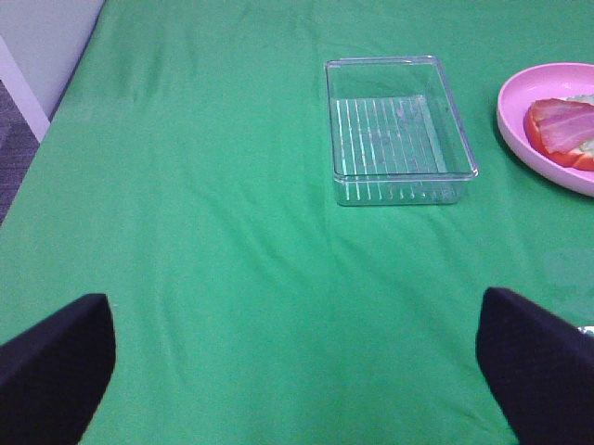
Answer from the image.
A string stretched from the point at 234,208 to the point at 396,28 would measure 39.6 cm.
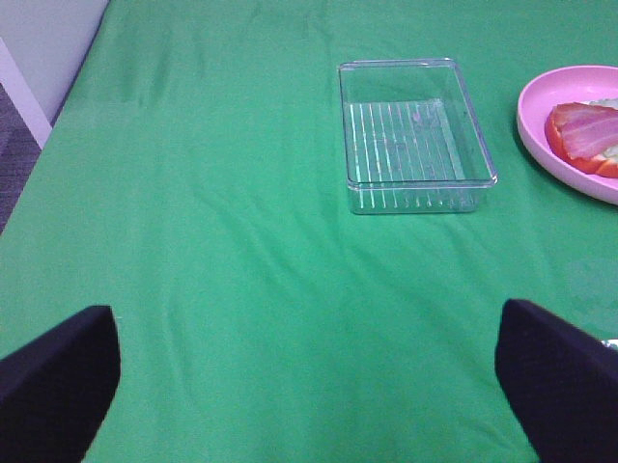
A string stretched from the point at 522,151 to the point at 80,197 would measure 46.1 cm.
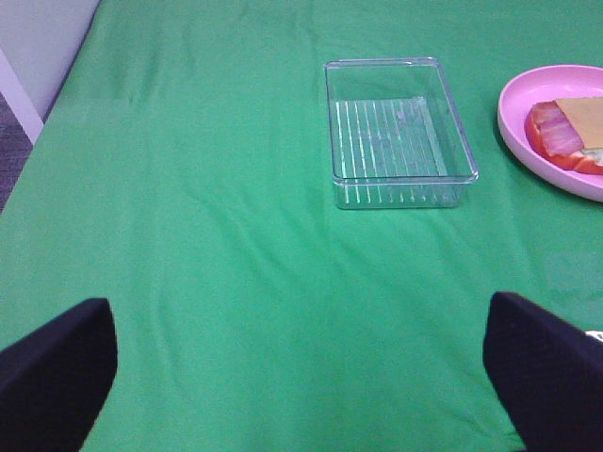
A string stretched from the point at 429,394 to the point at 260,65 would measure 45.2 cm.
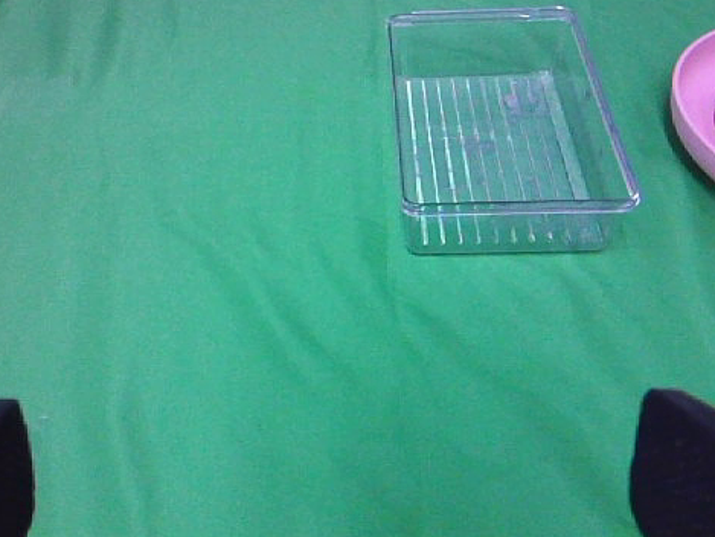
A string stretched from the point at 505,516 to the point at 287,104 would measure 32.7 cm.
